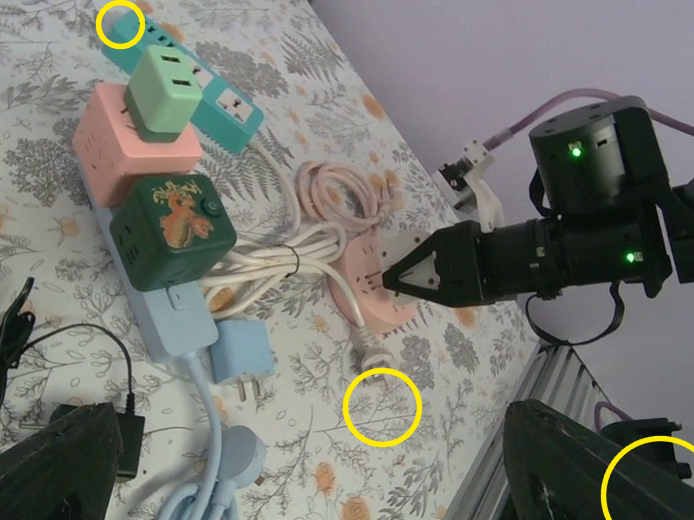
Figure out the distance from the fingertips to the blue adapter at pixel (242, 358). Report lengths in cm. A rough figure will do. 25 cm
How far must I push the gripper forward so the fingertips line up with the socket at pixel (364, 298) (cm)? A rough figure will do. 32 cm
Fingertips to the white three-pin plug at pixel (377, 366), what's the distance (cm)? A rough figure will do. 37 cm
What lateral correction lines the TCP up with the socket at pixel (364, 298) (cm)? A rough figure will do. Right 6 cm
